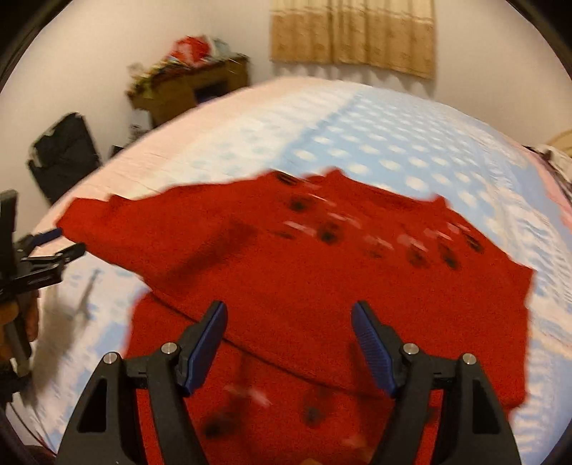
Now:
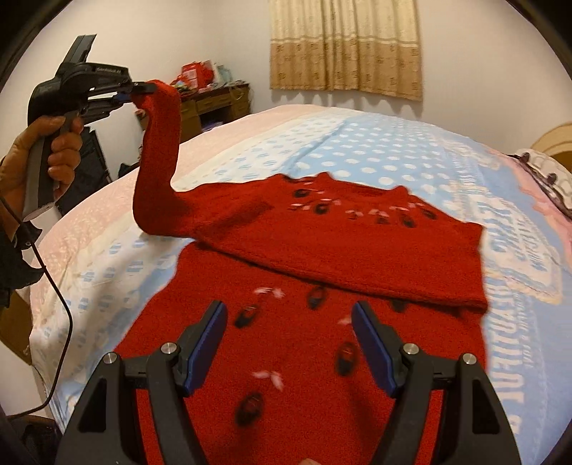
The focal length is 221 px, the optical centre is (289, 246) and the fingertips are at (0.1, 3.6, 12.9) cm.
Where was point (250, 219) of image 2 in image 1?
[232, 257]
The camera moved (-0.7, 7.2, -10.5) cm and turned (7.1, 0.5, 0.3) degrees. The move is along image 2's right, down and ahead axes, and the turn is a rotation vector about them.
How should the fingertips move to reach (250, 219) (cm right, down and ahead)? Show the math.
Match in image 1: (232, 257)
Lens distortion: small
Without the rotation = (232, 257) rotated by (-7.1, -0.5, -0.3) degrees = (229, 285)
Shift in y = 285 - 219 = 66 px
Pixels from centre = 285 - 246 = 39 px
Depth = (focal length × move down - pixels from centre × move ahead) / shift = (221 × 7.2 - 39 × (-10.5)) / 66 = (1591.2 - (-409.5)) / 66 = 2000.7 / 66 = 30.3 cm
Right of the camera = (x - centre x) × depth / focal length = (250 - 289) × 30.3 / 221 = -5.3 cm
Down from the camera = (y - centre y) × depth / focal length = (219 - 246) × 30.3 / 221 = -3.7 cm
Offset = (right, down, depth) - fingertips = (-5.3, -3.7, 30.3) - (0.1, 3.6, 12.9) = (-5.4, -7.3, 17.4) cm
Between the fingers? no
